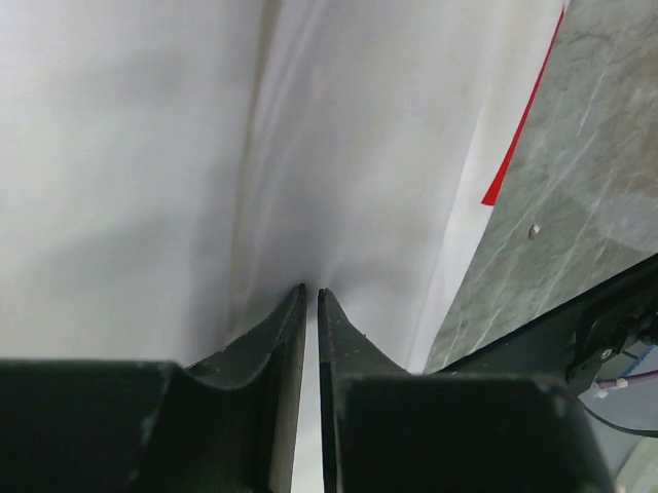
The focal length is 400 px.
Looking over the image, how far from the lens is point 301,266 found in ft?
0.490

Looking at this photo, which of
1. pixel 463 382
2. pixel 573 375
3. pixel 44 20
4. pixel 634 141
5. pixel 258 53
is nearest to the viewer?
pixel 463 382

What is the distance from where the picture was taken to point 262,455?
62 millimetres

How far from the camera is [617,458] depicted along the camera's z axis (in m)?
0.573

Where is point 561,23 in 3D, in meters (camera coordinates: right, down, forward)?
(0.090, -0.087, 0.152)

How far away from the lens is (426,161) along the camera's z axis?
0.153m

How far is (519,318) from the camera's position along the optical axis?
0.807ft

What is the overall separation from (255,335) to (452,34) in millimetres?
116

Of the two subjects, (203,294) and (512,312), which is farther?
(512,312)

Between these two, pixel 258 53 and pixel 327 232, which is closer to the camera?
pixel 258 53

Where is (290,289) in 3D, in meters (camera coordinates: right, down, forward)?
(-0.014, 0.015, 0.152)

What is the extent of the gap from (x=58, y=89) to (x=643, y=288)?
36.7 cm

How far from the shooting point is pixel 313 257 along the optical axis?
15.0cm

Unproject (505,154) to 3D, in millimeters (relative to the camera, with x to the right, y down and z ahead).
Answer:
(76, -40, 171)

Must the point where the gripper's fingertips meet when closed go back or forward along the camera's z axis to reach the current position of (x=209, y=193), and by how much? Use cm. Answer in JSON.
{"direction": "back", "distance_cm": 2.9}

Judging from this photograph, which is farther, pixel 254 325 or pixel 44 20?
pixel 254 325

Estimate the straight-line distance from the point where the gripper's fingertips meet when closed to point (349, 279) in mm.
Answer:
21

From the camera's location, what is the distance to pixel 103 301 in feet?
0.393

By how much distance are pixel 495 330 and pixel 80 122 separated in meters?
0.228

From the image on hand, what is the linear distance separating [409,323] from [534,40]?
128 millimetres

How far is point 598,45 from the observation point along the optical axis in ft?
0.550

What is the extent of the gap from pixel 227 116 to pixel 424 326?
5.49 inches

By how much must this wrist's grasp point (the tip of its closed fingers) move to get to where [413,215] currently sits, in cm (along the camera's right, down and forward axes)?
(4.1, -3.1, 1.4)

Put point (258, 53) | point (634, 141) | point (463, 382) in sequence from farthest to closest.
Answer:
point (634, 141) → point (258, 53) → point (463, 382)

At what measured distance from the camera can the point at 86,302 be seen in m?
0.118

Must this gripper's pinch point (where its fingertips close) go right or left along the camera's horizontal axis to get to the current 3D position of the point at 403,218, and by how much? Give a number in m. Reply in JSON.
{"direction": "right", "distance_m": 0.036}

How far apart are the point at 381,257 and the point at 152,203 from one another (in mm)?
90
